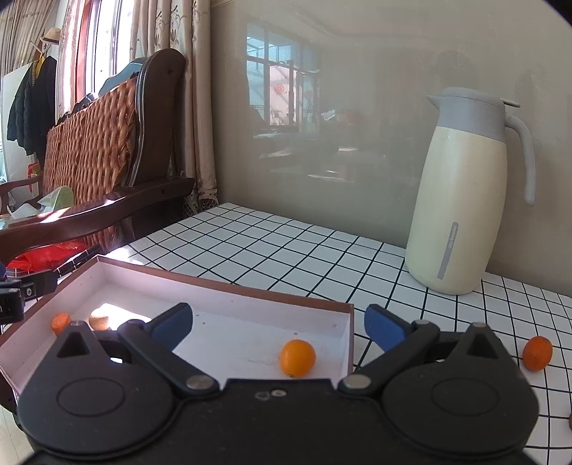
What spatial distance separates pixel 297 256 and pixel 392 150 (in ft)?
0.811

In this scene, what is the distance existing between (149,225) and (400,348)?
23.50 inches

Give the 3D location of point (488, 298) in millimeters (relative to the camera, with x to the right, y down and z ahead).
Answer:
(302, 80, 293)

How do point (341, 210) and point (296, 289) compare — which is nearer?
point (296, 289)

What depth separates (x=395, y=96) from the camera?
37.3 cm

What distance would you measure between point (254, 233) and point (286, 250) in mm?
84

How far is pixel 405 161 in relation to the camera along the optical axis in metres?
0.407

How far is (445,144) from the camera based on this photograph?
0.865 ft

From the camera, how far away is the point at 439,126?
0.893ft

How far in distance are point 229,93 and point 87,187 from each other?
0.514 metres

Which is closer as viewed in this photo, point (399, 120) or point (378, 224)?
point (399, 120)

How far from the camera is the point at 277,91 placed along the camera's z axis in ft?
1.611

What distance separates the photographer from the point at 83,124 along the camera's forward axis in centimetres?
73.2

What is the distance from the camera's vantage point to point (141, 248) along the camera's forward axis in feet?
1.377

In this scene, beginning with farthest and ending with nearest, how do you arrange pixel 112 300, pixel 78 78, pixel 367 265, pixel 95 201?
1. pixel 78 78
2. pixel 95 201
3. pixel 367 265
4. pixel 112 300

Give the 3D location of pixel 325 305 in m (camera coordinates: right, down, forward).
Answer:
(0.043, 0.058, 0.241)

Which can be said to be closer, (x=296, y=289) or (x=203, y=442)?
(x=203, y=442)

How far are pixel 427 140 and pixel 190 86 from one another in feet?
1.757

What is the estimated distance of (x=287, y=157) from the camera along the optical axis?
1.760ft

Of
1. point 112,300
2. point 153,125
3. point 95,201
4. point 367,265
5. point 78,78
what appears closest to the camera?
point 112,300

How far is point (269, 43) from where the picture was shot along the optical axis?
45.2cm

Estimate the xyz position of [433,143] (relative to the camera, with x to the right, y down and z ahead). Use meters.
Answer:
(0.198, -0.128, 0.286)

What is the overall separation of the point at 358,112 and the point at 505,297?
39.6 cm
